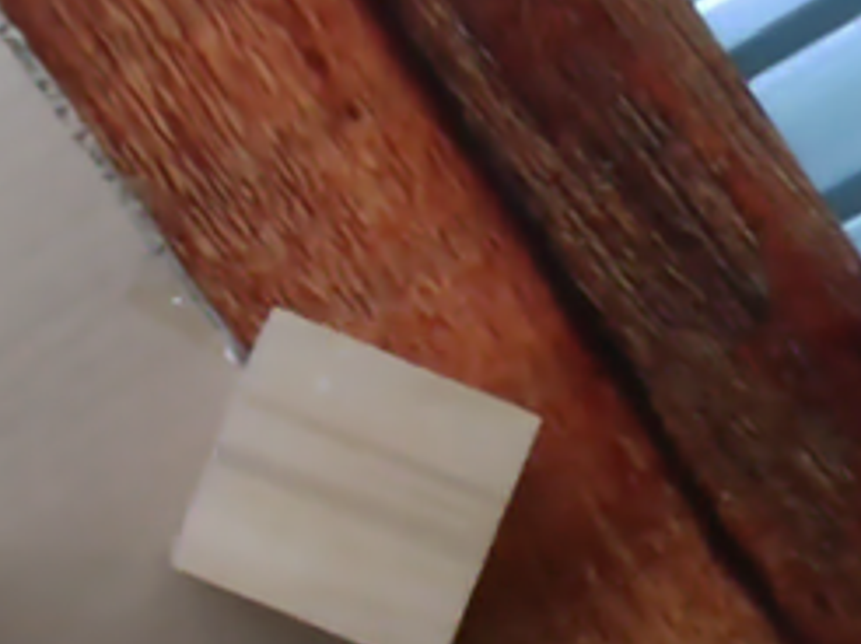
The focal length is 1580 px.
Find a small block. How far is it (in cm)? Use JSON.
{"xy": [358, 481], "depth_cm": 32.5}
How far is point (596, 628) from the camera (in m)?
0.387
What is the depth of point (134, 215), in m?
0.383
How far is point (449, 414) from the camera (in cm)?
32.4
